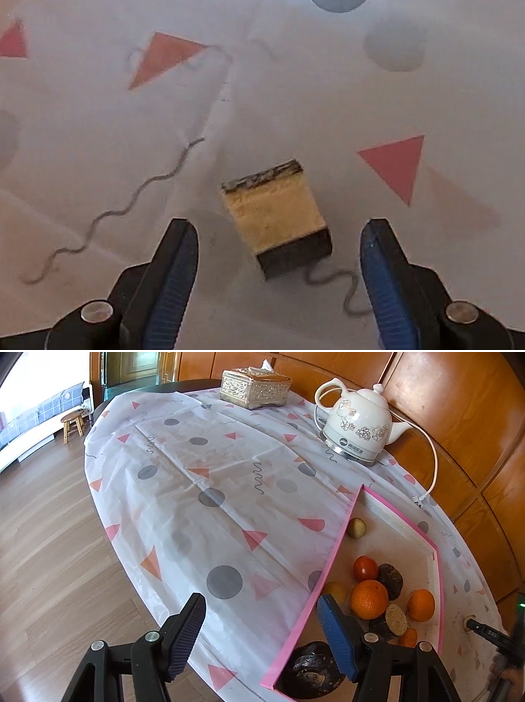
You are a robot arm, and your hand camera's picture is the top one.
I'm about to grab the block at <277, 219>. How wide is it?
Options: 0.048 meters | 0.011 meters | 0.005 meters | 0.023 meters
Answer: 0.023 meters
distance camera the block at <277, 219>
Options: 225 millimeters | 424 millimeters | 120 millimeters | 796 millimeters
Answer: 120 millimeters
